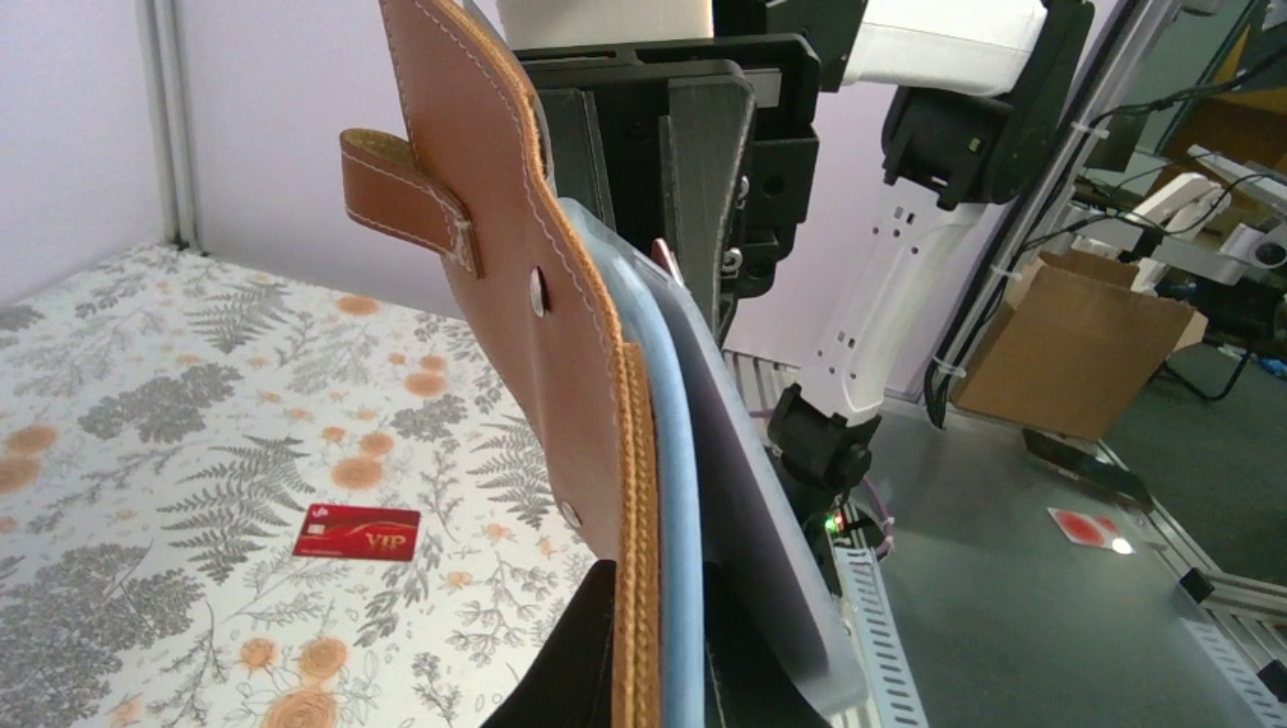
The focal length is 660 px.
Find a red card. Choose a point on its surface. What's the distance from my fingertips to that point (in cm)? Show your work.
Where the fingertips would meet: pixel (658, 599), depth ≈ 9.5 cm
Red card: pixel (346, 531), depth ≈ 50.9 cm
Forward = object depth - fingertip depth = 50.9 - 9.5 = 41.4 cm
Right of the fingertips ≈ -23.5 cm
Down from the fingertips ≈ 9.7 cm
Total distance = √(forward² + right² + down²) = √(41.4² + (-23.5)² + 9.7²) = 48.6 cm
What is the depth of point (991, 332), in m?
0.88
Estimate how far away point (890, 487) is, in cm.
73.6
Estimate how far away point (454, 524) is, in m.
0.54
